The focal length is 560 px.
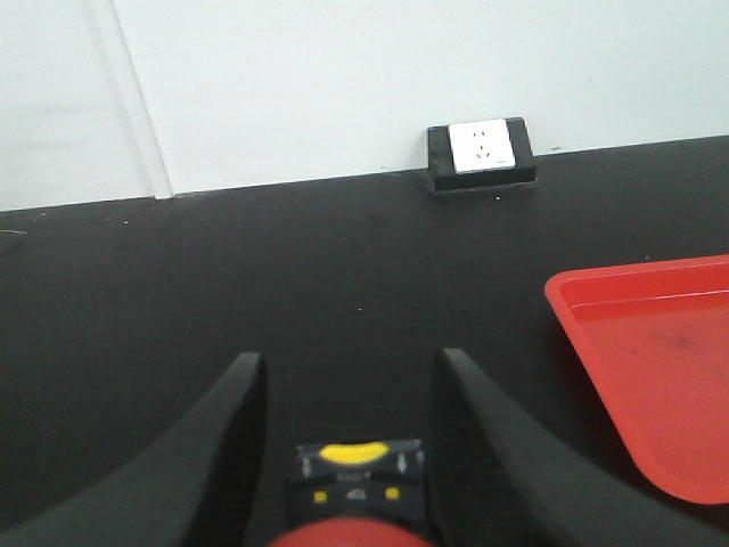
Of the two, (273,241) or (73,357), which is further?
(273,241)

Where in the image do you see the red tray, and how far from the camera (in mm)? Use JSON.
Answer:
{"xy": [661, 389], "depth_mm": 474}

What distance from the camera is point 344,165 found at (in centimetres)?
90.8

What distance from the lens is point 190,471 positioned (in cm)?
7.2

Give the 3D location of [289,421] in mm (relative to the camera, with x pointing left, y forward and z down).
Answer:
(55, 494, 151)

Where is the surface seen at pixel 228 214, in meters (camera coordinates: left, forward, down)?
(0.186, 0.843, -0.051)

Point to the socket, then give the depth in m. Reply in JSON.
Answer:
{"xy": [481, 147], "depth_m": 0.831}

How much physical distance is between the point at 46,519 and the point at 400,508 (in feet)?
0.174

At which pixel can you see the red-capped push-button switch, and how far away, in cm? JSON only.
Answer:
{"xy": [355, 480], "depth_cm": 9.7}

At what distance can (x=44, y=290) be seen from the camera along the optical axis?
72.0 cm

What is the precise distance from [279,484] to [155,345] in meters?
0.235

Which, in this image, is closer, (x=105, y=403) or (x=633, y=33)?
(x=105, y=403)

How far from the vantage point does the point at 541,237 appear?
69.8cm

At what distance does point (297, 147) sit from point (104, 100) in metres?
0.294

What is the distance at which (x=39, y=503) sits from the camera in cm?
45.2

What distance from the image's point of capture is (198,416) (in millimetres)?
88

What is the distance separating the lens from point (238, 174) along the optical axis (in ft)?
3.001

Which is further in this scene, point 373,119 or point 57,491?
point 373,119

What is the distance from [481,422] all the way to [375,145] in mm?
825

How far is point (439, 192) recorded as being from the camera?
2.727ft
